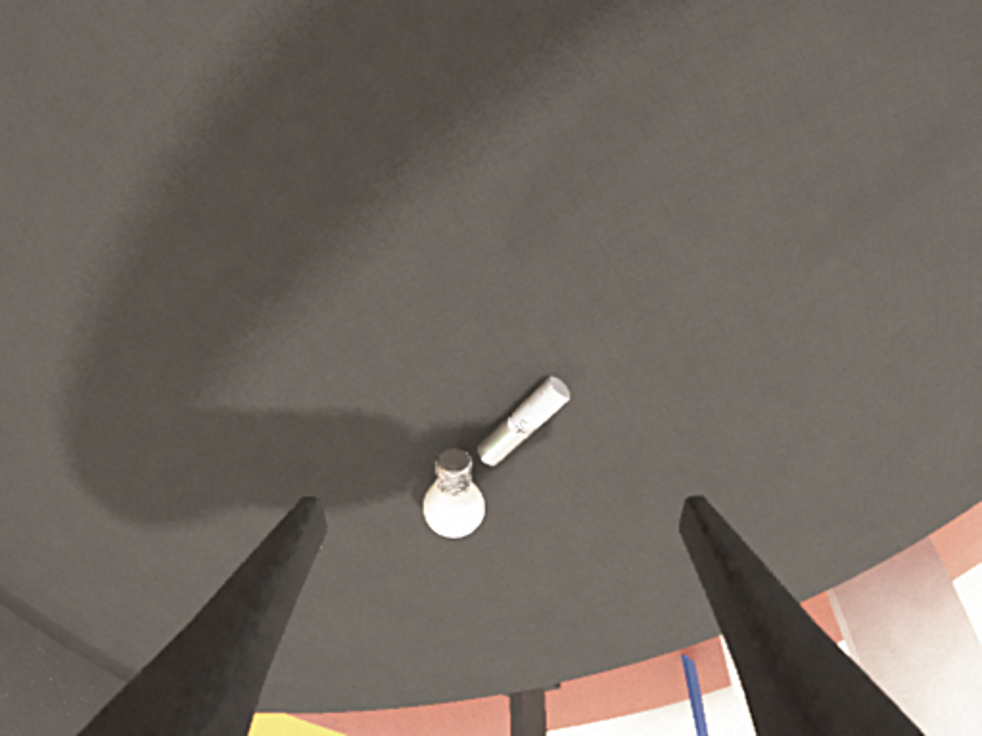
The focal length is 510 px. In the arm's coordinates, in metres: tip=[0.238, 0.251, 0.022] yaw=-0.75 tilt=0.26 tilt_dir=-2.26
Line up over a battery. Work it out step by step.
Battery: pixel (524, 420)
Going straight down, the gripper lands at: (499, 362)
Offset right in the picture ≈ 0.009 m
Offset up in the picture ≈ -0.020 m
Picture right, in the arm's axes = (cos(yaw), sin(yaw)) = (cos(-0.75), sin(-0.75)) = (0.732, -0.682)
Picture up, in the arm's axes = (-sin(yaw), cos(yaw)) = (0.682, 0.732)
Move = offset right * picture right + offset up * picture up = 0.009 * (0.732, -0.682) + (-0.020) * (0.682, 0.732) = (-0.007, -0.021) m
New position = tip + move = (0.238, 0.251) + (-0.007, -0.021) = (0.231, 0.230) m
Length of the move = sqrt((-0.007)^2 + (-0.021)^2) = 0.022 m
Lined up to begin with (within 0.02 m)? 0.022 >= 0.02, so no
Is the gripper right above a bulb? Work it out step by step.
Bulb: pixel (453, 495)
Going straight down, the gripper lands at: (499, 362)
Offset right in the picture ≈ -0.019 m
Offset up in the picture ≈ -0.050 m
Picture right, in the arm's axes = (cos(yaw), sin(yaw)) = (cos(-0.75), sin(-0.75)) = (0.732, -0.682)
Picture up, in the arm's axes = (-sin(yaw), cos(yaw)) = (0.682, 0.732)
Move = offset right * picture right + offset up * picture up = -0.019 * (0.732, -0.682) + (-0.050) * (0.682, 0.732) = (-0.048, -0.024) m
New position = tip + move = (0.238, 0.251) + (-0.048, -0.024) = (0.190, 0.227) m
Length of the move = sqrt((-0.048)^2 + (-0.024)^2) = 0.054 m
Lined up (within 0.02 m)? 0.054 >= 0.02, so no
